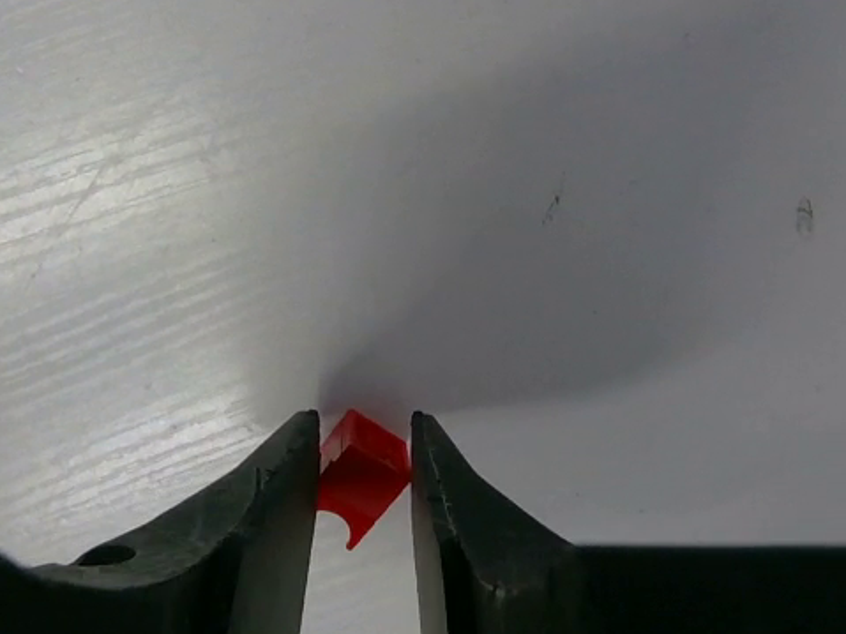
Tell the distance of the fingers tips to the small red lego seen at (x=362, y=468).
10mm
